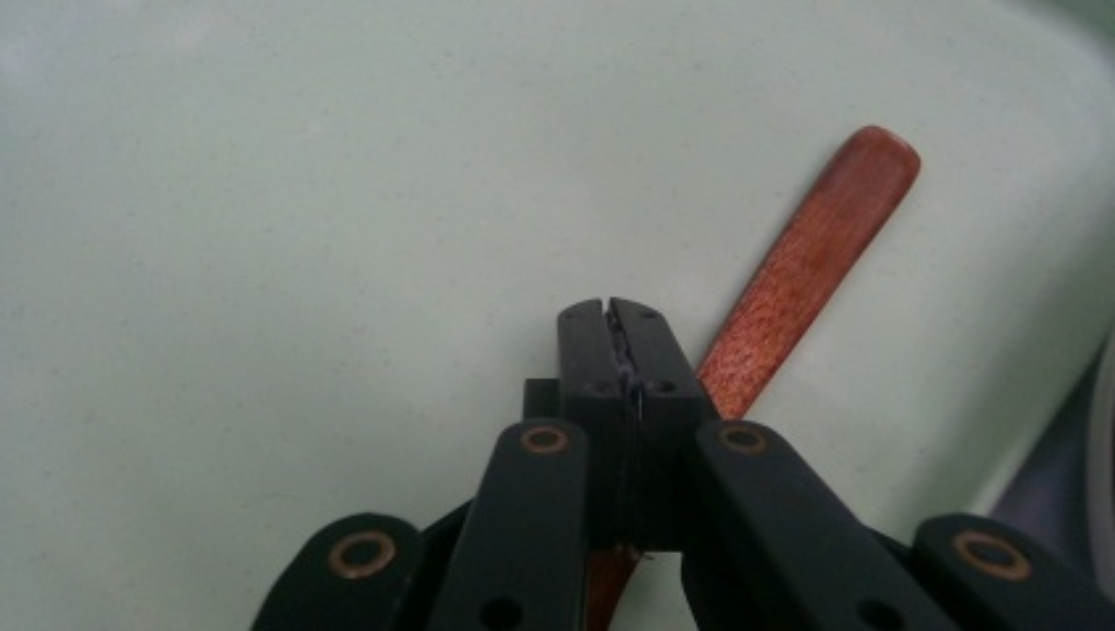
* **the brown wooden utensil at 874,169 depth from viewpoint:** 121 mm
